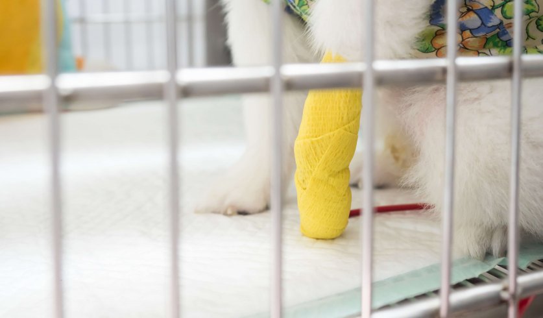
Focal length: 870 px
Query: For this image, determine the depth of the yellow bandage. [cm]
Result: 56.4
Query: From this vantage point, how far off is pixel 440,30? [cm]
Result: 55.8
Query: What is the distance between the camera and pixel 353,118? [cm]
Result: 55.9
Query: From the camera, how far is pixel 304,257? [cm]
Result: 55.7
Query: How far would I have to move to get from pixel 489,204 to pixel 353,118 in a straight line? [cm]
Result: 10.2
